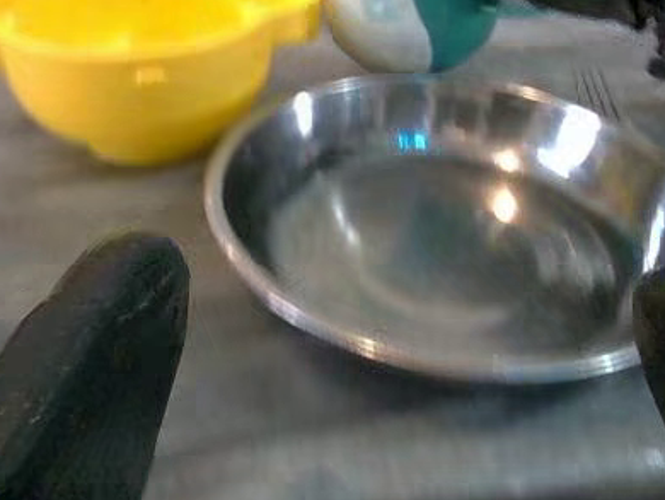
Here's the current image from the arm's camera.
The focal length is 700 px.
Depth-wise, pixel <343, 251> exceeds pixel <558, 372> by 7.2 centimeters.
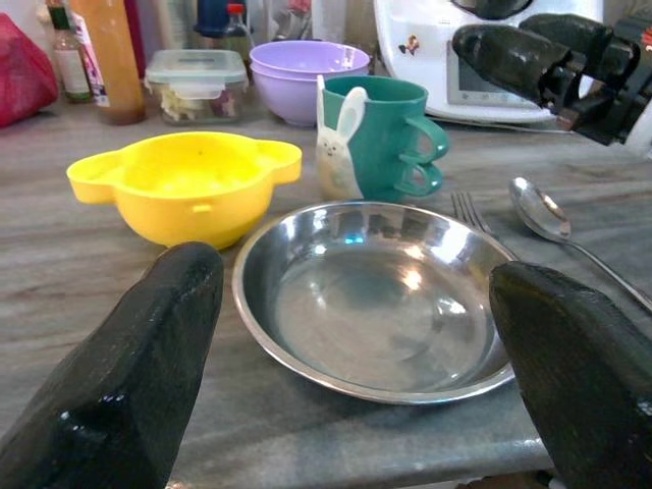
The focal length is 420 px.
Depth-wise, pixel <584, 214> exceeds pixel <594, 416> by 29.0 centimeters.
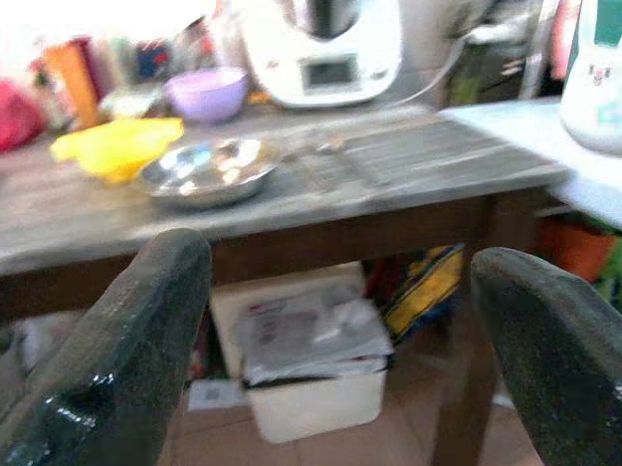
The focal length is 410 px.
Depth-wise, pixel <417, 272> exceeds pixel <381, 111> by 19.1 centimeters.
